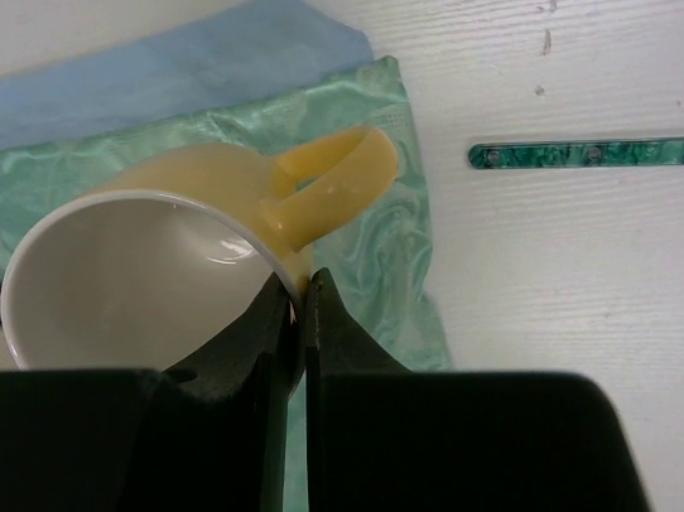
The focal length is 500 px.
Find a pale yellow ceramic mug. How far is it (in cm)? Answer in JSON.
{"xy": [134, 273], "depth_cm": 17.7}
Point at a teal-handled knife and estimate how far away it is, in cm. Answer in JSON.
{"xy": [655, 151], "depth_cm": 23.4}
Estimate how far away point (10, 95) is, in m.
0.31
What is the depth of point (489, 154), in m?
0.25
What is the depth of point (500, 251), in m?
0.27
